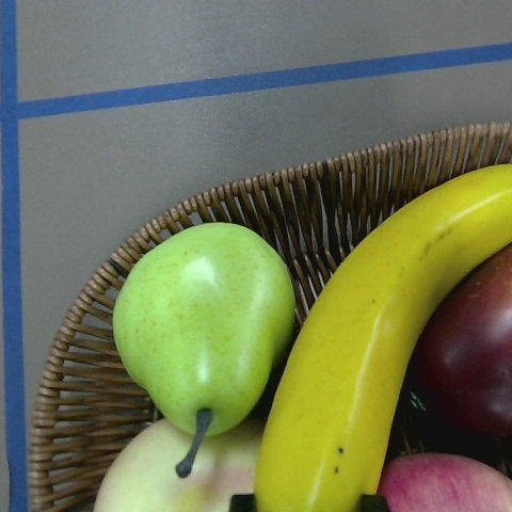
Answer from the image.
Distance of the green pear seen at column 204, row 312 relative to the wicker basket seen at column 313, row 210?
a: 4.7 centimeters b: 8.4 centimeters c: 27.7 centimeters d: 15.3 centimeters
b
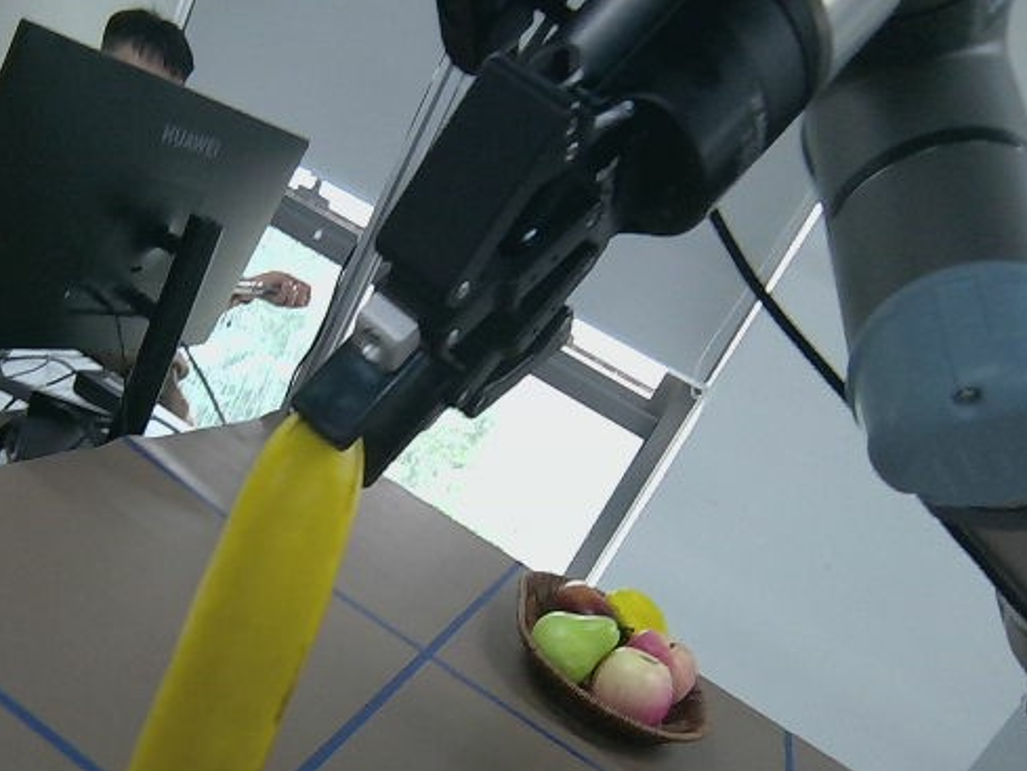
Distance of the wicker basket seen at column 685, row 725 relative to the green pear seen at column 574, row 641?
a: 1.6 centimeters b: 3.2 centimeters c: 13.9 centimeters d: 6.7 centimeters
c
